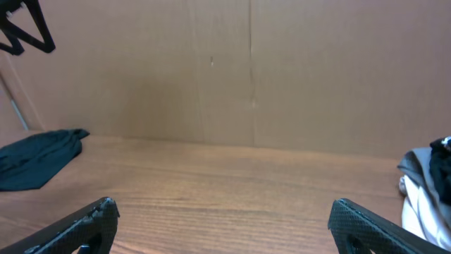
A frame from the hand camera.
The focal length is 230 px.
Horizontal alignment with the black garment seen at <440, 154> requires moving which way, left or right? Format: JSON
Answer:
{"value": "right"}
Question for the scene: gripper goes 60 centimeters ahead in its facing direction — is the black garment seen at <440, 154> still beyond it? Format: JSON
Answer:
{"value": false}
